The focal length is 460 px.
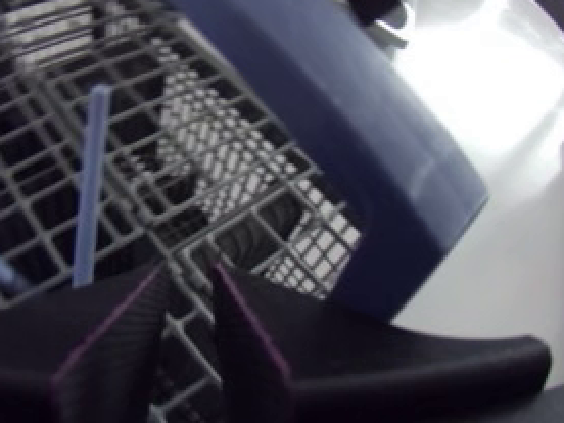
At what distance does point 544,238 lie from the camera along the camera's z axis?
376 mm

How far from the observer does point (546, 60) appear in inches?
23.48

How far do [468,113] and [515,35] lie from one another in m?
0.284

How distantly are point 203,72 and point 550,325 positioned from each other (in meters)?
0.326

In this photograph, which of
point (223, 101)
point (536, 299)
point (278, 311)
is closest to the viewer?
point (278, 311)

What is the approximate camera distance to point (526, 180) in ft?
1.348

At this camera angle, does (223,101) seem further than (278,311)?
Yes

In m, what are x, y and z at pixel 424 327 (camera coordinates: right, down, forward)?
(0.095, 0.078, 0.292)

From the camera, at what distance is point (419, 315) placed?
296mm

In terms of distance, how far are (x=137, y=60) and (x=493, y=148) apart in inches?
14.17

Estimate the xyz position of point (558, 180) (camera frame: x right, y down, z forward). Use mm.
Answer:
(297, -22, 431)

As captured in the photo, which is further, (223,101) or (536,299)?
(536,299)

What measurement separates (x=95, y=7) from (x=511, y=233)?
1.167 feet

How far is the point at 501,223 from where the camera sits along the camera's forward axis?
368 millimetres

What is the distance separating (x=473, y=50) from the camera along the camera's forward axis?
526 mm

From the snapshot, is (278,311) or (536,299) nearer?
(278,311)

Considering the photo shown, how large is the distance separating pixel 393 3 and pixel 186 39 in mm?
92

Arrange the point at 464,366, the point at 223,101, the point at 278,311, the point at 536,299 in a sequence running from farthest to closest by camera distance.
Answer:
the point at 536,299 → the point at 223,101 → the point at 278,311 → the point at 464,366

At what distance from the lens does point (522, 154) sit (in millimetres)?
434

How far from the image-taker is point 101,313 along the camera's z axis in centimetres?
6.4

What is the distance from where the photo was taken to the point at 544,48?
0.622 m

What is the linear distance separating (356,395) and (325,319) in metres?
0.026

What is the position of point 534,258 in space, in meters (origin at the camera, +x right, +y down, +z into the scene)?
(0.219, 0.046, 0.358)
